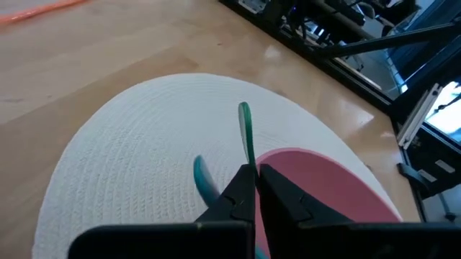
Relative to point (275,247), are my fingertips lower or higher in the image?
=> Higher.
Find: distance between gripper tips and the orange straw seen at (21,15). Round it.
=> 31 cm.
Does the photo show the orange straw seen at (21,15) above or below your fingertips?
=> Above.
